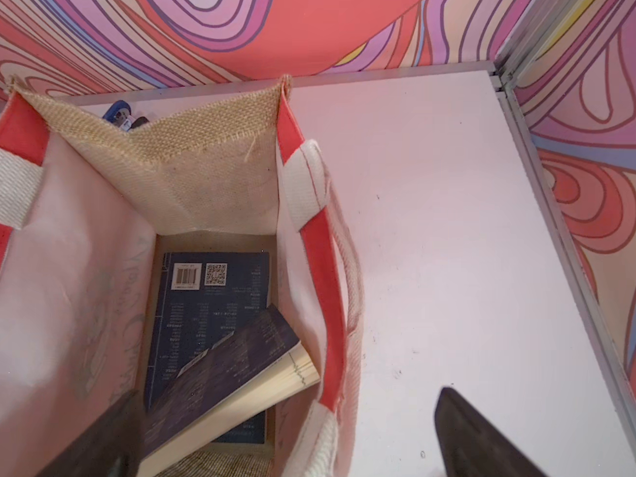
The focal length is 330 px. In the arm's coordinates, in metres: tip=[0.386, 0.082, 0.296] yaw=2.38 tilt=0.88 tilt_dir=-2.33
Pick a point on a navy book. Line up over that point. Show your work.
Navy book: pixel (215, 285)
Where the gripper would land: (294, 392)
Gap right in the picture ≈ -0.094 m
Gap up in the picture ≈ 0.098 m
Picture right, in the arm's axes = (cos(yaw), sin(yaw)) = (cos(2.38), sin(2.38)) = (-0.724, 0.690)
Picture up, in the arm's axes = (-sin(yaw), cos(yaw)) = (-0.690, -0.724)
Move = gap right × picture right + gap up × picture up = -0.094 × (-0.724, 0.690) + 0.098 × (-0.690, -0.724) = (0.000, -0.136) m
Target = tip + move = (0.386, 0.082) + (0.000, -0.136) = (0.386, -0.054) m
Distance to move = √(0.000² + (-0.136)²) = 0.136 m
Lined up already (within 0.02 m)? 0.136 ≥ 0.02, so no
